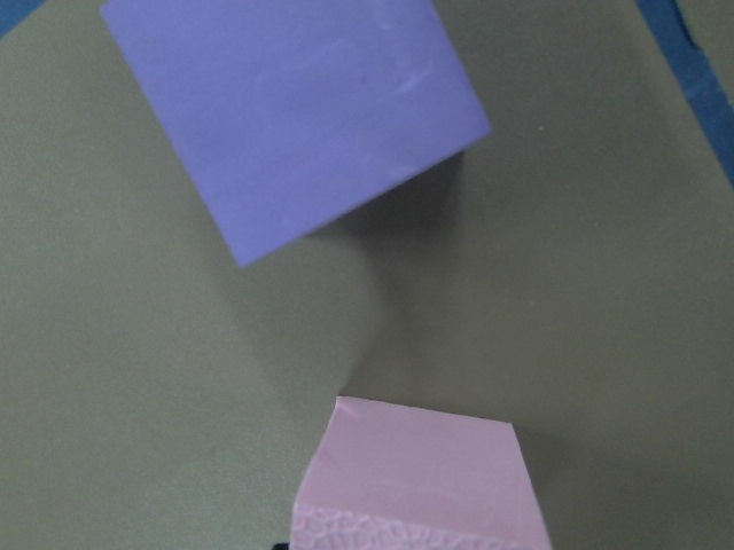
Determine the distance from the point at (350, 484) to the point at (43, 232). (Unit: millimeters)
about 138 mm
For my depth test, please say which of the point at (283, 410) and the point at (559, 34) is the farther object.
the point at (283, 410)
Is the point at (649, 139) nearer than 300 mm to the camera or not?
yes
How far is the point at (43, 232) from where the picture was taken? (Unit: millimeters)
about 184 mm
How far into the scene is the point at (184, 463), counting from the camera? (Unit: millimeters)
about 196 mm
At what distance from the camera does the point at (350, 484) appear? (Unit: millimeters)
about 133 mm
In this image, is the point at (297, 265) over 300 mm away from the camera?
no
